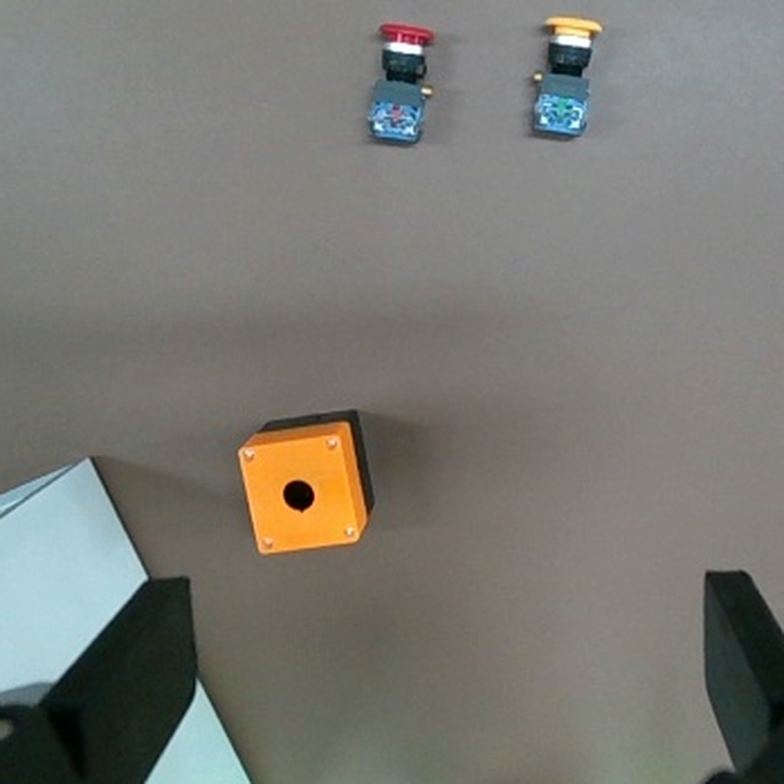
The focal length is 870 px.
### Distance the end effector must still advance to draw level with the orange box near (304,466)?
I'd say 41.5 centimetres.

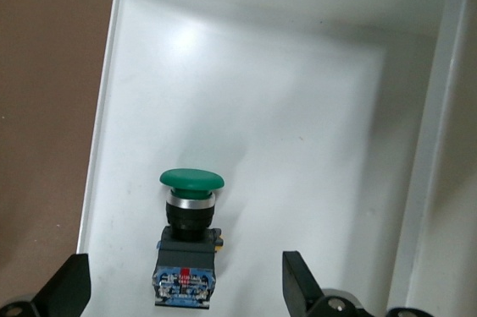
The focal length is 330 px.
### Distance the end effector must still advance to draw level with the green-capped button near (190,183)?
I'd say 2.1 centimetres.

